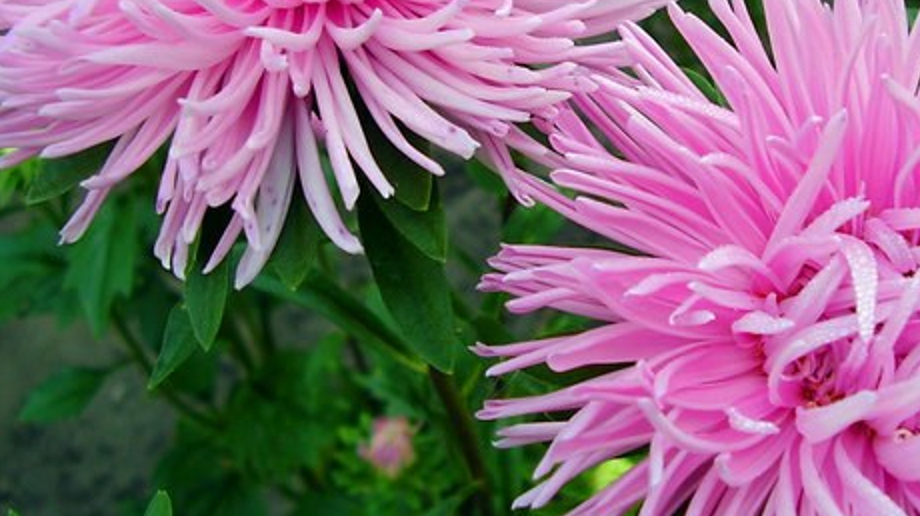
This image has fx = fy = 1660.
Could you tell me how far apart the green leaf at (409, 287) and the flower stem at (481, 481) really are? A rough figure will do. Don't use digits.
eight centimetres
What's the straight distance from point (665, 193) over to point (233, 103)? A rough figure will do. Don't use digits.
six centimetres
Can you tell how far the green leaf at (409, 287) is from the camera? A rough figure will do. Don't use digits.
twenty-two centimetres
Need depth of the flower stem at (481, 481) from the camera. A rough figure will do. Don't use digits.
twenty-nine centimetres
